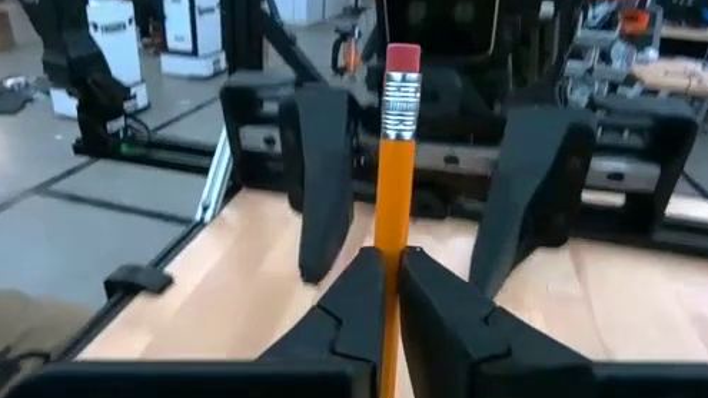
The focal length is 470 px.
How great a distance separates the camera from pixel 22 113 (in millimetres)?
3150

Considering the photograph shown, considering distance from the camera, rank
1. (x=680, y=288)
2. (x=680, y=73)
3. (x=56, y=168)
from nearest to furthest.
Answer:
(x=680, y=288) < (x=680, y=73) < (x=56, y=168)

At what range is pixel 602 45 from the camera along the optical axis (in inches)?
74.07

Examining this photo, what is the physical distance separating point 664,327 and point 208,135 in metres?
2.862

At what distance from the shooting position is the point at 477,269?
0.135 meters

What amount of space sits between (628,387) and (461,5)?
16.5 cm

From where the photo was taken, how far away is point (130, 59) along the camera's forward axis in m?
3.235

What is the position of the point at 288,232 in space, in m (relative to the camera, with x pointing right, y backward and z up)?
(-0.078, -0.543, -0.039)

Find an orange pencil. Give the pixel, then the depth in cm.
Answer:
(392, 214), 10.5 cm

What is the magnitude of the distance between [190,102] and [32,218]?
170.0 centimetres

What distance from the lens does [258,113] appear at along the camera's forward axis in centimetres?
20.7

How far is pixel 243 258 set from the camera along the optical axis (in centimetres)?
49.1

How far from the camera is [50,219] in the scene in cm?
201.0

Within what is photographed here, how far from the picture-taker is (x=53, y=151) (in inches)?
104.32

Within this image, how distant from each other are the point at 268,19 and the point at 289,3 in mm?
4690

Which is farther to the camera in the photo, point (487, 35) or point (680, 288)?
point (680, 288)

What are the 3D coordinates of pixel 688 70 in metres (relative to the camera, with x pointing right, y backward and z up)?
(1.506, -2.077, 0.577)
